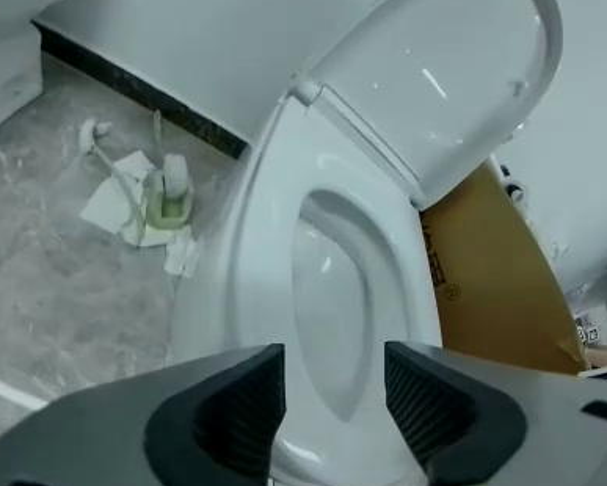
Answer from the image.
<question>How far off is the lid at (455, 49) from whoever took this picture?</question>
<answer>30.3 cm</answer>
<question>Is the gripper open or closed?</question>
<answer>It is open.</answer>
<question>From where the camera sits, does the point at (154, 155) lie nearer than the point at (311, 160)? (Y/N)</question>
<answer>N</answer>
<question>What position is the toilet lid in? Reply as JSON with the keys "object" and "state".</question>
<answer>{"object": "toilet lid", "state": "open"}</answer>
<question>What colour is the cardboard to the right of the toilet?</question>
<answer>The cardboard is brown.</answer>
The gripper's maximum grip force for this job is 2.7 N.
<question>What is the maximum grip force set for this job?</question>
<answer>2.7 N</answer>
